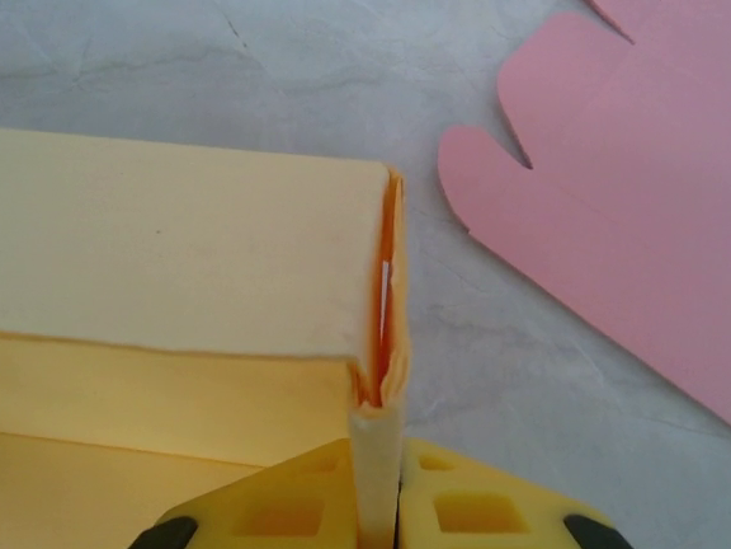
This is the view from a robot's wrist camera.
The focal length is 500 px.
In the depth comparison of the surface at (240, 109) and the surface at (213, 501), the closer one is the surface at (213, 501).
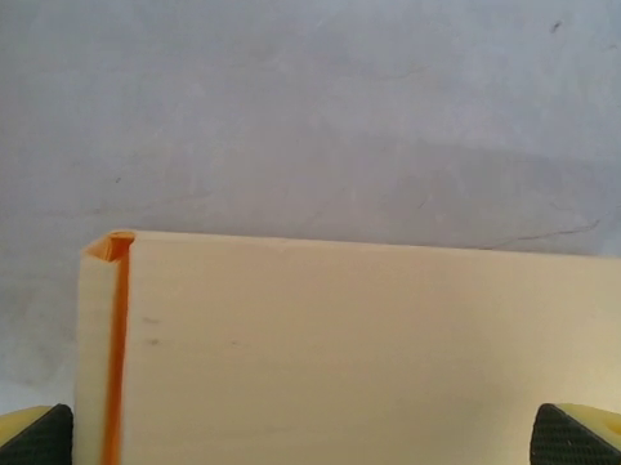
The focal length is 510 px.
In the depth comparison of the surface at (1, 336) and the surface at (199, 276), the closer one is the surface at (199, 276).
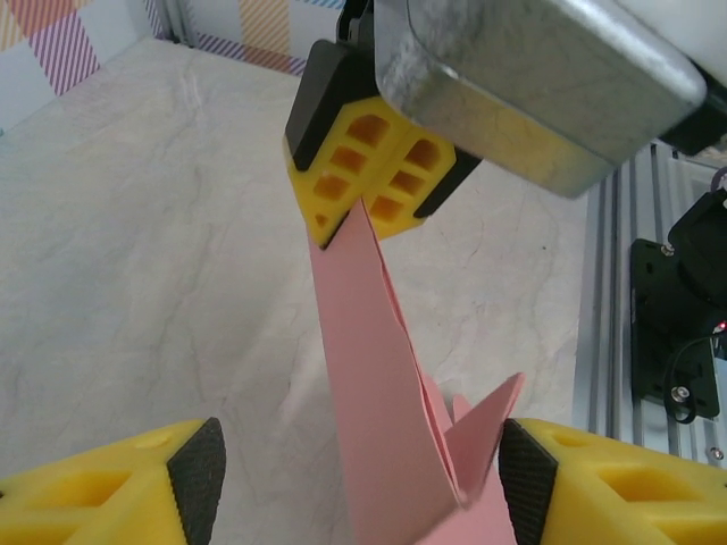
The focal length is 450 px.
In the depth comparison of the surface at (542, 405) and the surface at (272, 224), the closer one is the surface at (542, 405).
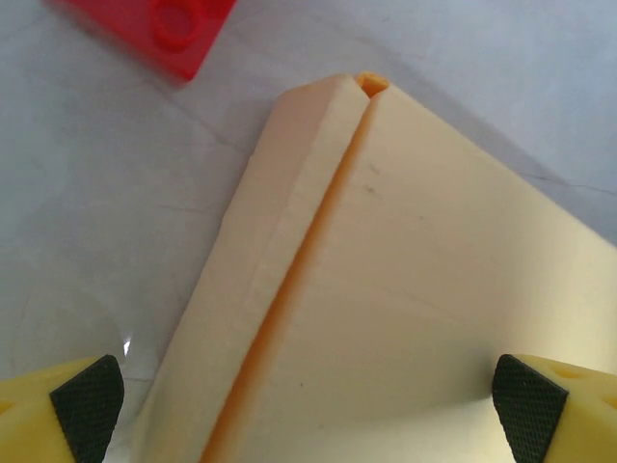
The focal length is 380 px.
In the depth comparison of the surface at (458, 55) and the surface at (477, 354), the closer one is the surface at (477, 354).
